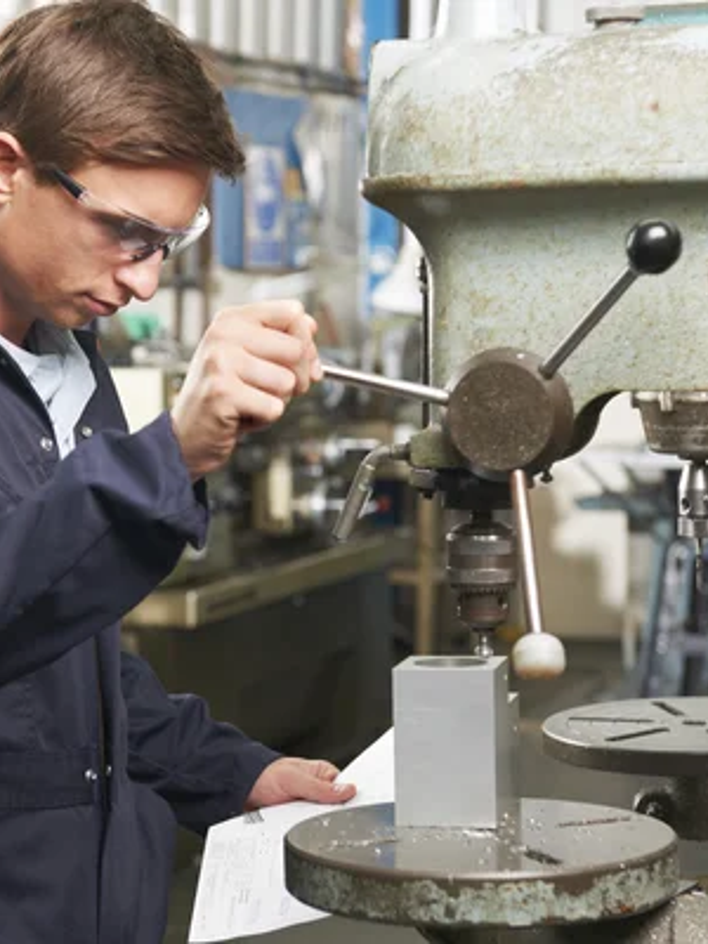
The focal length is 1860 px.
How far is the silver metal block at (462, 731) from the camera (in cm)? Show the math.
Edge pixels: (455, 655), (455, 828)
Actual size ≈ 9.5 cm
Size in the image = 828 − 655 = 173 px
Depth = focal length × actual size / size in the image = 1860 × 9.5 / 173 = 102.1 cm
